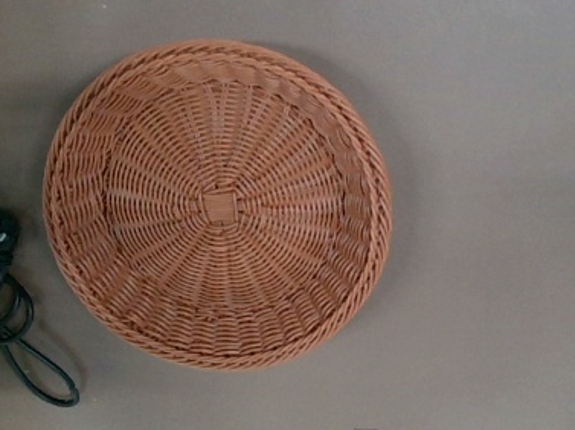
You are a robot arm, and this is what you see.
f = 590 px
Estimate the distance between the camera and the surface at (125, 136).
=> About 20.2 inches
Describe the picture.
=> An empty, round, orange-brown woven basket sits on a plain grey surface, with a black cable partly visible at the left edge.
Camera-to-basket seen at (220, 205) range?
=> About 20.8 inches
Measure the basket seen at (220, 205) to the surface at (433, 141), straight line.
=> About 7.7 inches
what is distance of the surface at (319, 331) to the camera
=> About 20.5 inches
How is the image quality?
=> Dim, slightly soft and grainy
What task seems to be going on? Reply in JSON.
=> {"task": "unclear", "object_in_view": "empty round woven basket", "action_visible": false}
